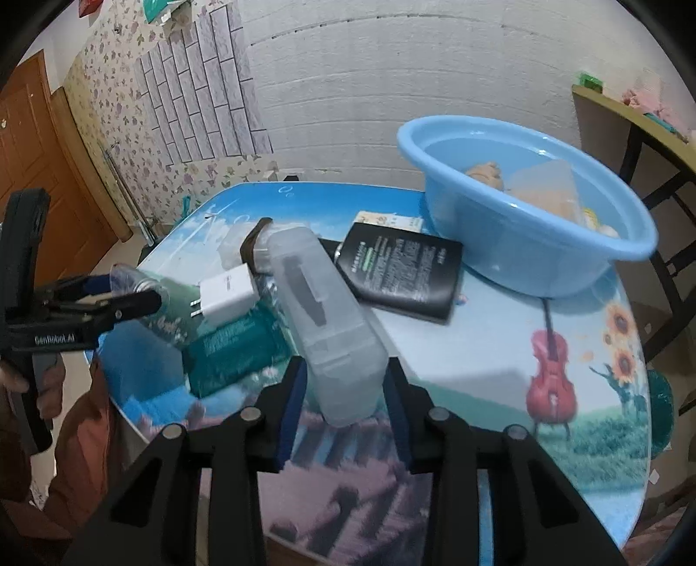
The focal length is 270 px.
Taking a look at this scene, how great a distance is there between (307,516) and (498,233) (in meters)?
0.200

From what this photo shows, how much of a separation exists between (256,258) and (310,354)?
0.127 meters

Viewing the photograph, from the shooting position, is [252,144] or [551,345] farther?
[252,144]

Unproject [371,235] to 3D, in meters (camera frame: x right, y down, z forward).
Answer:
(0.020, -0.044, 0.196)

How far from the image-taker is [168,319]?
0.213 m

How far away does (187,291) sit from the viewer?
236 millimetres

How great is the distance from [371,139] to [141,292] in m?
0.711

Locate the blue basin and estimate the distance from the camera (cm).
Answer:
(500, 244), 15.1 cm

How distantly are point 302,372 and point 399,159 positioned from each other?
73.6cm

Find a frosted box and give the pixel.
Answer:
[331,322]

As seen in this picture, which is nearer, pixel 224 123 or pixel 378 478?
pixel 378 478

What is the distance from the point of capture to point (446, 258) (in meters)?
0.174

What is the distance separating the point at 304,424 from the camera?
144mm

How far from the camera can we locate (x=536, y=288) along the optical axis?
165 millimetres

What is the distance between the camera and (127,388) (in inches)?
6.52

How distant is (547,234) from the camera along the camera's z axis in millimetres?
112

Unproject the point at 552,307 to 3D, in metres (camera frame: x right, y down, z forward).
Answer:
(0.174, 0.011, 0.174)

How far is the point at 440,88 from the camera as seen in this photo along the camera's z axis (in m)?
0.485

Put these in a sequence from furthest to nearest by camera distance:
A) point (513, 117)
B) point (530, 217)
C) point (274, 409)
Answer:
point (513, 117) > point (530, 217) > point (274, 409)
